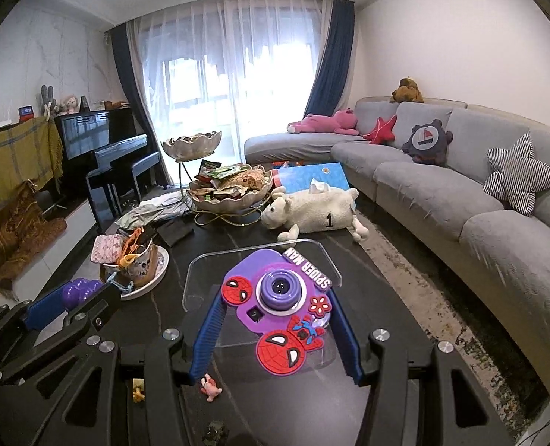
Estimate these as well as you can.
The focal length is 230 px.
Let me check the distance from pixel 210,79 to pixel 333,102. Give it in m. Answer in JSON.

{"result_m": 1.52}

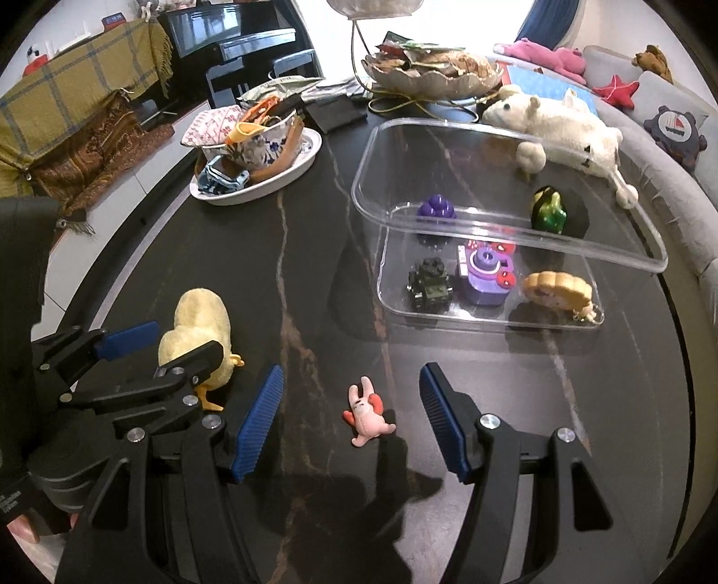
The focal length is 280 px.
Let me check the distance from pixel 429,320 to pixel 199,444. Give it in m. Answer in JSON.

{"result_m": 0.17}

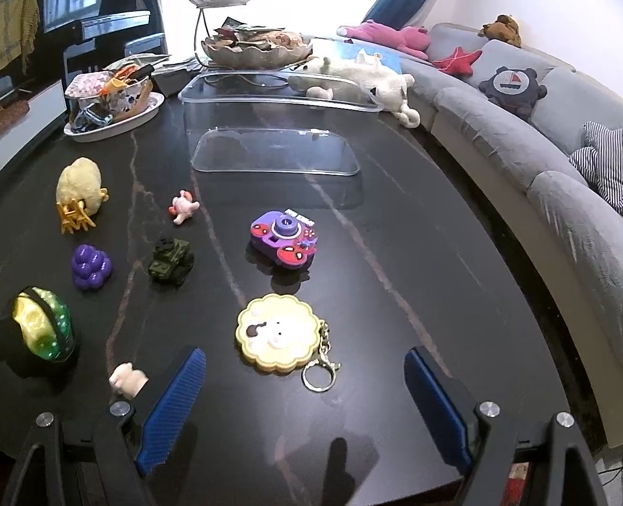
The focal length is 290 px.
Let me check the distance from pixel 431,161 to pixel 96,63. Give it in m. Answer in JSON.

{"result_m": 2.31}

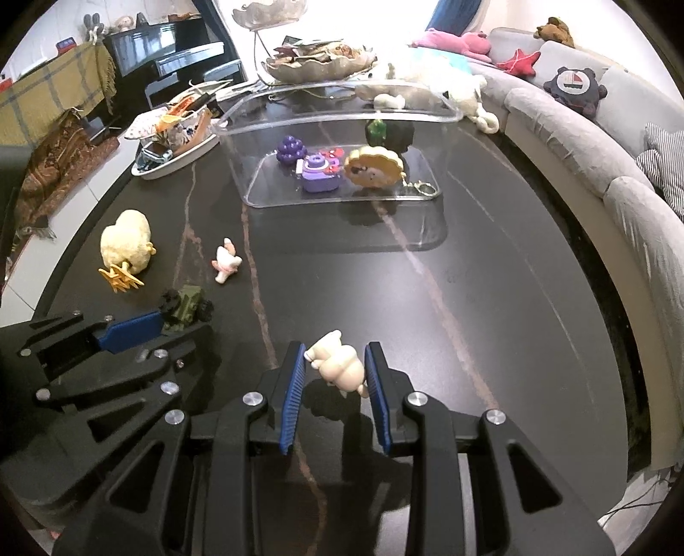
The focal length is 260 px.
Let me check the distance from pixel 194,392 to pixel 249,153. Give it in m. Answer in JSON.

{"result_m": 0.20}

